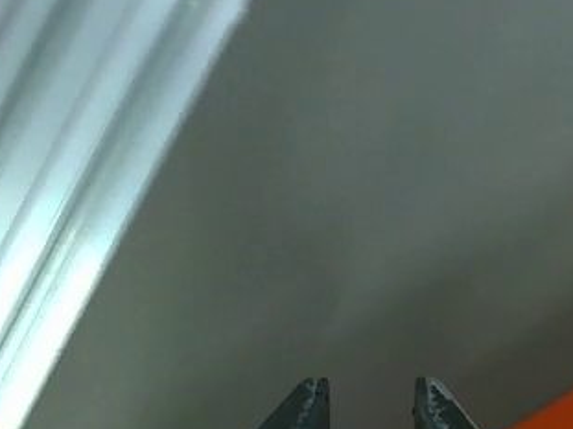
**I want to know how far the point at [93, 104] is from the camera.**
about 20.6 cm

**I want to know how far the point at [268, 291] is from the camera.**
about 18.8 cm

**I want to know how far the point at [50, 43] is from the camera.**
about 21.2 cm

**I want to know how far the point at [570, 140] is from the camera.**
about 18.9 cm

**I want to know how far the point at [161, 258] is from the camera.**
about 18.9 cm

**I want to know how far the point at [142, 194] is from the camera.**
about 19.0 cm

